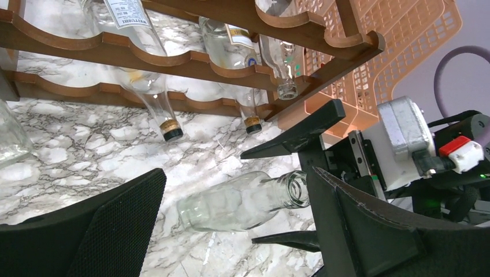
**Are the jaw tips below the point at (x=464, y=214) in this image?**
No.

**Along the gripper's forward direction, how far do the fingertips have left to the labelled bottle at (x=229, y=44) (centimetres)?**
35.9 centimetres.

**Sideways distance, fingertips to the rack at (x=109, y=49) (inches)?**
Close to 5.5 inches to the left.

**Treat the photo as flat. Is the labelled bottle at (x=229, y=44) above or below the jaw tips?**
The labelled bottle at (x=229, y=44) appears above the jaw tips in the photo.

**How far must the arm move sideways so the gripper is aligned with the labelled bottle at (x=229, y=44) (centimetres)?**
About 2.4 centimetres to the left.

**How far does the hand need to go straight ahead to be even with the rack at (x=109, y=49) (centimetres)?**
16.8 centimetres forward.

